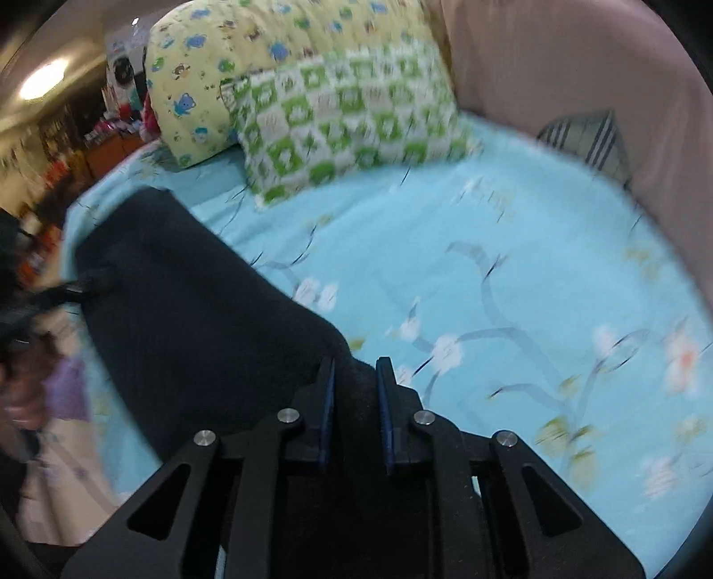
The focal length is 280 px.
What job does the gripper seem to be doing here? It seems to be handling a dark piece of fabric over a bed, perhaps to fold or spread it.
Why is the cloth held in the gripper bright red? It isn't red; it's black.
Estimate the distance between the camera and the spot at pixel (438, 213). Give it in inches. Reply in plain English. The photo places the spot at pixel (438, 213) at a depth of 10.6 inches.
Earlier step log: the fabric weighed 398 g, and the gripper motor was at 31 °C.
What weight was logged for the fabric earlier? The fabric's logged weight was 398 g.
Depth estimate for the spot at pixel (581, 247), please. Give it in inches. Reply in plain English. Relative to the camera, the spot at pixel (581, 247) sits at a depth of 8.7 inches.
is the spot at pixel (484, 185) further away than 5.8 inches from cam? yes
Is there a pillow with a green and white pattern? Yes, there is.
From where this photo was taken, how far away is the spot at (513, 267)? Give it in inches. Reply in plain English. The camera sees the spot at (513, 267) at a depth of 8.6 inches.
